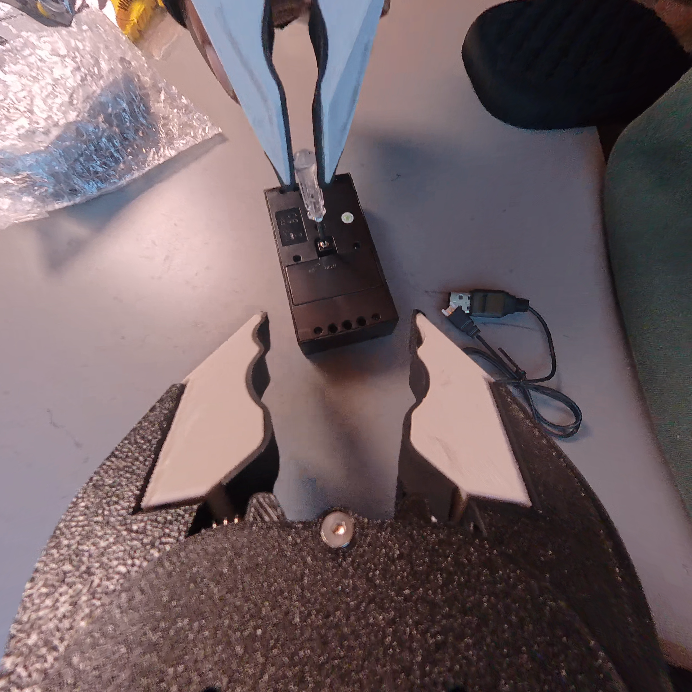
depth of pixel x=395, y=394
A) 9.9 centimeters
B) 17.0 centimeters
B
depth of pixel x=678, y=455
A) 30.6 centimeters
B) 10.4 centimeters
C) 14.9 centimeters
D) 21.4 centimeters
C
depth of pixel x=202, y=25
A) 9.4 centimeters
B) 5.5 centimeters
A
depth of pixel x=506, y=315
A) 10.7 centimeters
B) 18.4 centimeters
B
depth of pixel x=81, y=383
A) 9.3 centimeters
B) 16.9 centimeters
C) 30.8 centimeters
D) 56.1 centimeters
B
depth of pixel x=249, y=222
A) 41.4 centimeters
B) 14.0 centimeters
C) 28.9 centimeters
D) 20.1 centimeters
D
